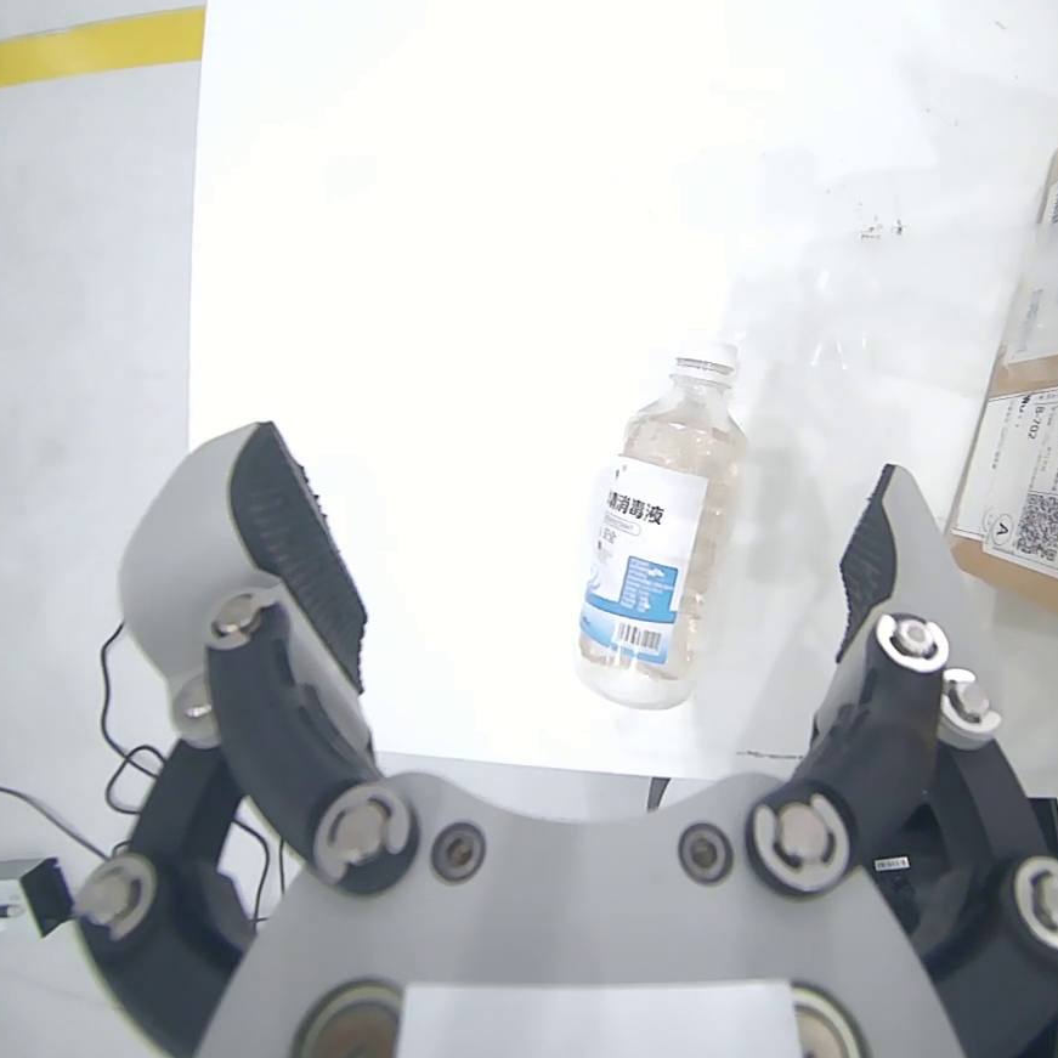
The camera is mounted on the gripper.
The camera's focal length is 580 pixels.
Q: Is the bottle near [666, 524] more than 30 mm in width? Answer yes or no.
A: Yes
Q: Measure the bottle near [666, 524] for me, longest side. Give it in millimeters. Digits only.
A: 178
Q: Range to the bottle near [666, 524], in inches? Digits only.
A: 10.5
